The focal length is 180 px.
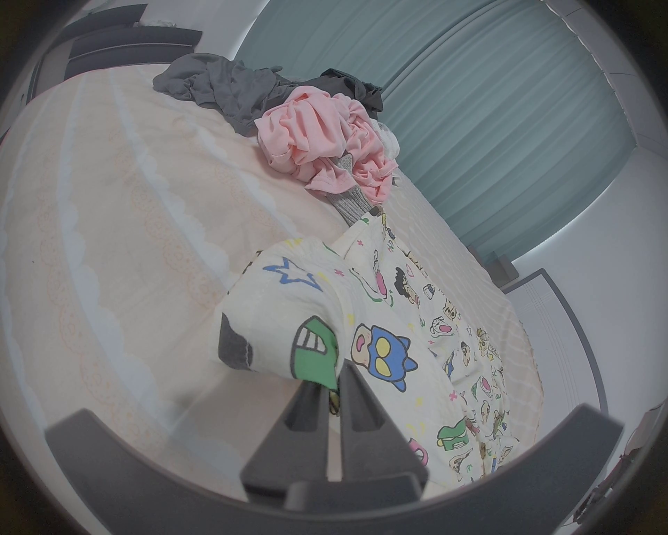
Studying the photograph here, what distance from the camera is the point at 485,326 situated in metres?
0.458

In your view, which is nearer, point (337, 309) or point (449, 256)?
point (337, 309)

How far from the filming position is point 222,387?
2.93 inches

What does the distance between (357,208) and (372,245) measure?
0.271ft

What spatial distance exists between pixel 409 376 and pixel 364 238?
0.133m

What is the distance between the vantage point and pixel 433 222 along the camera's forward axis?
27.39 inches

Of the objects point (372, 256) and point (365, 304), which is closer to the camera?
point (365, 304)

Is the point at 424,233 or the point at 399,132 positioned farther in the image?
the point at 399,132

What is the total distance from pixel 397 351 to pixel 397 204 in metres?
0.421

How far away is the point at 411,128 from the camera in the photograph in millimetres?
1037

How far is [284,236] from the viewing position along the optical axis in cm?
15.7

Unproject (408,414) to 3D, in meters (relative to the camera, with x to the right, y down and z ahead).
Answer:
(0.047, 0.092, 0.088)

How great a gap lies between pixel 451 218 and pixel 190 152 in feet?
5.306

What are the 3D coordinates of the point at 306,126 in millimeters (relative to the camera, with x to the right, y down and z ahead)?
(-30, -158, 169)

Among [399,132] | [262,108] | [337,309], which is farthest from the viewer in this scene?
[399,132]

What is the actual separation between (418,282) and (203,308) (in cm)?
26.0

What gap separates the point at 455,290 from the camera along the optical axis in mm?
396

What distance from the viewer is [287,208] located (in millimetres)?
179

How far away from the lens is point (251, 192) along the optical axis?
0.521ft

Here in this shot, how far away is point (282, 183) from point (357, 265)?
0.438 ft

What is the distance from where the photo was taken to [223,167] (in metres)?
0.151

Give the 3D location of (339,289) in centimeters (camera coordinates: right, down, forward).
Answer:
(0.3, 1.2, 10.1)

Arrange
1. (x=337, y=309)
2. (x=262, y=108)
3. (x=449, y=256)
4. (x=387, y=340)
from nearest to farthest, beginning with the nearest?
(x=337, y=309) < (x=387, y=340) < (x=262, y=108) < (x=449, y=256)
